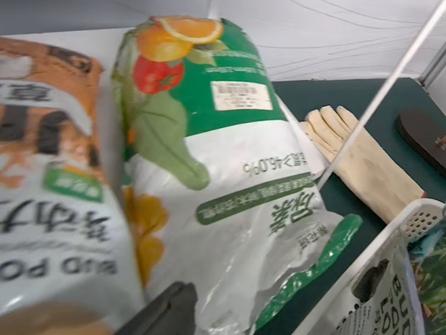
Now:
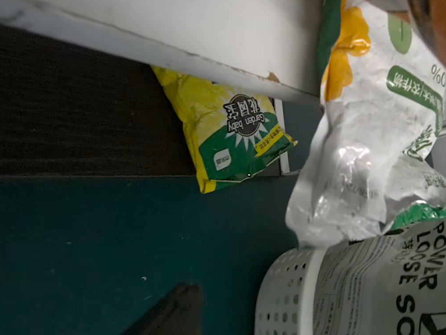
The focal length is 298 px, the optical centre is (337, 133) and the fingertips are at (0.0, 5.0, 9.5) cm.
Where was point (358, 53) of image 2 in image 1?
[162, 225]
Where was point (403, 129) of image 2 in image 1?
[230, 248]
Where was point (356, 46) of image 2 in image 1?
[156, 222]
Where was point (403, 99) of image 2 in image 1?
[222, 221]
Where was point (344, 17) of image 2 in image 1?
[137, 209]
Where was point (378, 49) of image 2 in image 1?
[176, 208]
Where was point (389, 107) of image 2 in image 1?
[209, 240]
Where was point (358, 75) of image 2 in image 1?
[170, 239]
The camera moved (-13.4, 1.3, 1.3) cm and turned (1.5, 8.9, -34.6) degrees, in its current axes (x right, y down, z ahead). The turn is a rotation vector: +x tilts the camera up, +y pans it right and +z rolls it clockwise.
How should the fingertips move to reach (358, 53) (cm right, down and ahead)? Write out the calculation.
Same point in image 1: (162, 225)
Lens distortion: small
Without the rotation = (162, 225) rotated by (-1.5, -8.9, 34.6) degrees = (66, 99)
Parallax in x = 66 - 358 = -292 px
Pixels from centre = 66 - 337 = -271 px
Depth = (focal length * move right - pixels from centre * move ahead) / parallax = (298 * (-13.4) - (-271) * 1.3) / (-292) = (-3993.2 - (-352.3)) / (-292) = -3640.9 / (-292) = 12.5 cm
Right of the camera ≈ 0.9 cm
Down from the camera ≈ -3.1 cm
From the fingertips = (right, down, depth) - fingertips = (0.9, -3.1, 12.5) - (0.0, 5.0, 9.5) = (0.9, -8.1, 3.0) cm
Between the fingers? no
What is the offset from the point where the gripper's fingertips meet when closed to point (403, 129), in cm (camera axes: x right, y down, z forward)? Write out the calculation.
Same point in image 1: (230, 248)
Lens distortion: small
Without the rotation = (230, 248) rotated by (-1.5, -8.9, 34.6) degrees = (121, 163)
Parallax in x = 121 - 403 = -282 px
Pixels from centre = 121 - 337 = -216 px
Depth = (focal length * move right - pixels from centre * move ahead) / parallax = (298 * (-13.4) - (-216) * 1.3) / (-282) = (-3993.2 - (-280.8)) / (-282) = -3712.4 / (-282) = 13.2 cm
Right of the camera = (x - centre x) * depth / focal length = (403 - 337) * 13.2 / 298 = 2.9 cm
Down from the camera = (y - centre y) * depth / focal length = (129 - 133) * 13.2 / 298 = -0.2 cm
From the fingertips = (right, down, depth) - fingertips = (2.9, -0.2, 13.2) - (0.0, 5.0, 9.5) = (2.9, -5.2, 3.7) cm
Between the fingers? no
